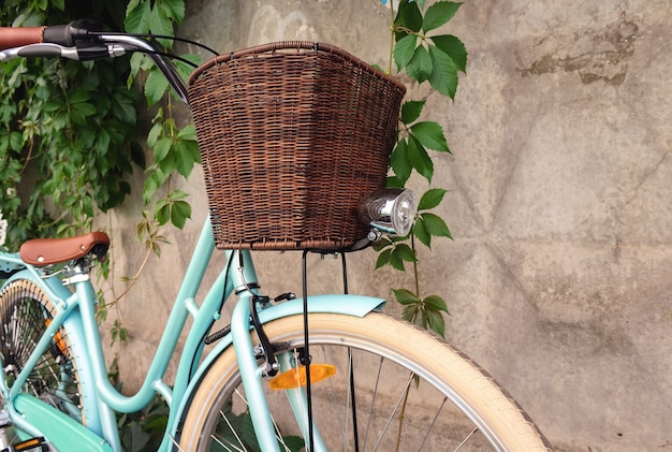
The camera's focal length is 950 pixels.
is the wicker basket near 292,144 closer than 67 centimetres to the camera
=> No
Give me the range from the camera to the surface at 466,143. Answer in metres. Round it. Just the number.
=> 2.09
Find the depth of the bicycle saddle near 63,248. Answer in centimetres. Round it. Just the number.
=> 214
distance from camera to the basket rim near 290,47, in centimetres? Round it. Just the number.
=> 143
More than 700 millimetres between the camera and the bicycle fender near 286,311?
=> Yes
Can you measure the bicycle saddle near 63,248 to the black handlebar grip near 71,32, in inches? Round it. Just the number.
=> 25
